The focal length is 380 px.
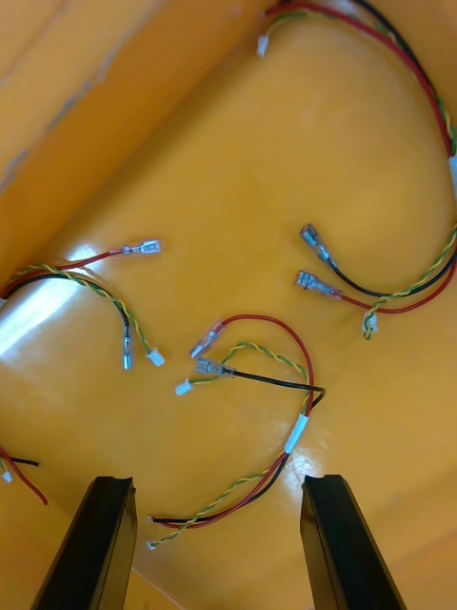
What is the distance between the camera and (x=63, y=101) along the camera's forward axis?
3.79 inches

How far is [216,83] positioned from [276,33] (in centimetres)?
2.9

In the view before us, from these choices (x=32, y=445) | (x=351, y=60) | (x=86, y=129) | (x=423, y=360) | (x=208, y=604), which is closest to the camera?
(x=86, y=129)

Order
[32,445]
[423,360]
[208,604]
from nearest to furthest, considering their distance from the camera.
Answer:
[423,360] → [32,445] → [208,604]

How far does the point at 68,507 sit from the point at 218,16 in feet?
0.825

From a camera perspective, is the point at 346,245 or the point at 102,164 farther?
the point at 346,245

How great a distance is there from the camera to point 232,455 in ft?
0.668

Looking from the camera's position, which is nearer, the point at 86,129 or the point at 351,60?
the point at 86,129

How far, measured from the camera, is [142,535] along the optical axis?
0.741 ft

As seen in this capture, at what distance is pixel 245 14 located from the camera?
5.05 inches

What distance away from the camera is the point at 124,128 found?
0.132 metres

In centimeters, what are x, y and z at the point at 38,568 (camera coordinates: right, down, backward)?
(-9.6, 13.9, -19.6)

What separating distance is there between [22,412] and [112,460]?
0.056m

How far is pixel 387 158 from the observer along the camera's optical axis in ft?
0.505

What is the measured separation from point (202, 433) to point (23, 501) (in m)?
0.111

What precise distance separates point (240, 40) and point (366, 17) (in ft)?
0.156

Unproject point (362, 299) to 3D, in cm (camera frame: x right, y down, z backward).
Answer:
(6.5, -0.2, -17.2)

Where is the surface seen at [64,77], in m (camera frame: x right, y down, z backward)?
(-0.039, -0.057, -0.094)

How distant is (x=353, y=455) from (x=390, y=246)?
0.112 meters

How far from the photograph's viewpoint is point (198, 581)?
23.5 centimetres

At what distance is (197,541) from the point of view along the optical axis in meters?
0.225

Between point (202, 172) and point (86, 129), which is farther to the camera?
point (202, 172)

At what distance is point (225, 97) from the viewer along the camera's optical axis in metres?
0.150
